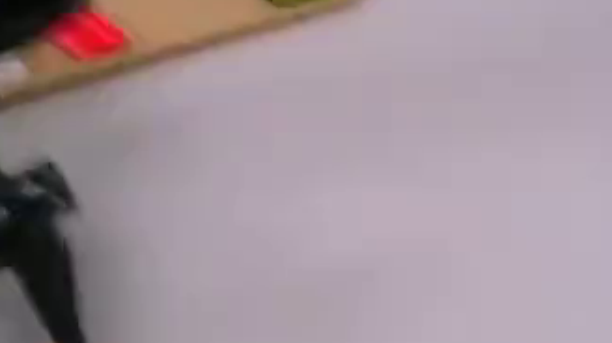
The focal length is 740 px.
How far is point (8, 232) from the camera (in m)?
0.29
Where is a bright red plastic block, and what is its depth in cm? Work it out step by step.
Position in the image: (84, 34)
Endpoints: (54, 44), (119, 27)
Span in the image = √((119 - 54)² + (44 - 27)²) = 67 px
Physical span ≈ 4.4 cm
Depth = focal length · physical span / span in the image = 740 · 4.4 / 67 = 48.6 cm
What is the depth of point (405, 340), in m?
0.37
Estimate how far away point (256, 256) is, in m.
0.40
